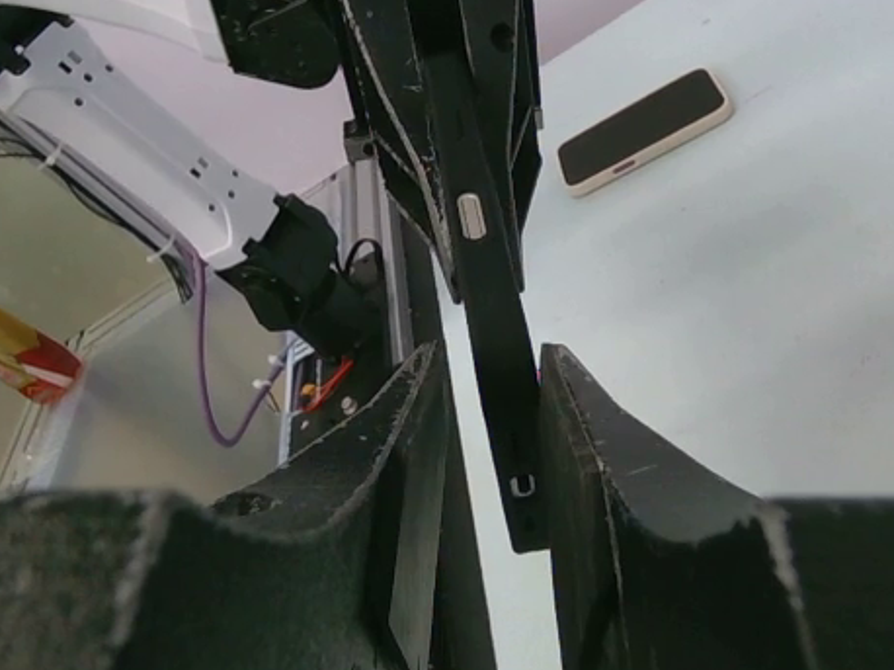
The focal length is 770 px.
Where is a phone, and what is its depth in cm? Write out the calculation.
Pixel: (691, 106)
Opposite edges: (562, 173), (721, 90)
Size in the image = √((721 - 562)² + (173 - 90)²) = 179 px
Physical size ≈ 14.6 cm
Depth = focal length · physical size / size in the image = 770 · 14.6 / 179 = 62.8 cm
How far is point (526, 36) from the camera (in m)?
0.26
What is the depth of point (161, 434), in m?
0.76
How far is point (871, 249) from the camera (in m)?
0.46
